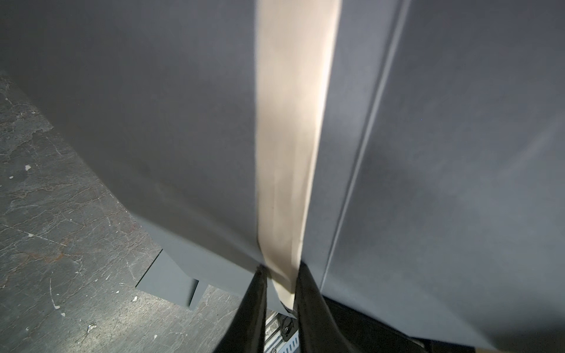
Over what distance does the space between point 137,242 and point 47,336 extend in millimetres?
130

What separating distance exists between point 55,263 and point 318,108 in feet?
1.296

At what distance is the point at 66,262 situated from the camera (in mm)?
264

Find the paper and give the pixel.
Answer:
[290, 122]

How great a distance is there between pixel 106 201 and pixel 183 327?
242 millimetres

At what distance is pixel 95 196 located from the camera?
284mm

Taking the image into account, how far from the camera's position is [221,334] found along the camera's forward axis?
394 millimetres

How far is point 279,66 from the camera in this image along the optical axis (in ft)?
0.120

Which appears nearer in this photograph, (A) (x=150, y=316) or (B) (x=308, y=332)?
(B) (x=308, y=332)

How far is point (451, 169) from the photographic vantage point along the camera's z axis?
37 mm

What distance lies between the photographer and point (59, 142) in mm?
263

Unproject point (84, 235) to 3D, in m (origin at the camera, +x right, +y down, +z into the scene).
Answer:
(-0.275, 0.088, 0.275)

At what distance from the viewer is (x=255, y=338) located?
0.069 metres

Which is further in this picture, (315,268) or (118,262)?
(118,262)

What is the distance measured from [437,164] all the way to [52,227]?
15.81 inches

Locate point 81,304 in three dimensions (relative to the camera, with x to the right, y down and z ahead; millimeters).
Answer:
(-276, 176, 272)

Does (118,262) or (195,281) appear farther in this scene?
(195,281)

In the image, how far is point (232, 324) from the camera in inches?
2.51
